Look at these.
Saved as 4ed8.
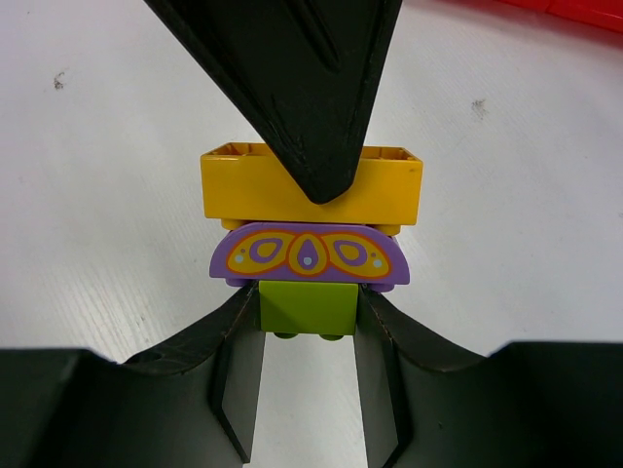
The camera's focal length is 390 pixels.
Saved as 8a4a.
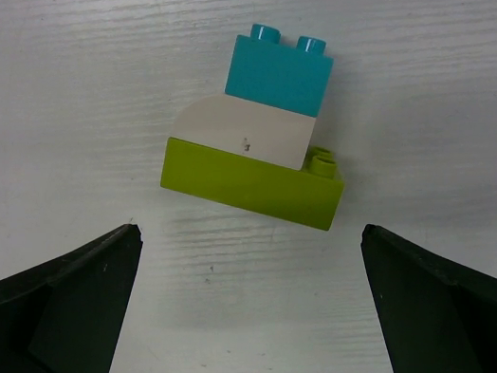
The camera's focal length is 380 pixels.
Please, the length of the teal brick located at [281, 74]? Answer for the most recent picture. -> 1.2 inches.
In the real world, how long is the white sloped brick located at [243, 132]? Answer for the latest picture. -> 1.7 inches.
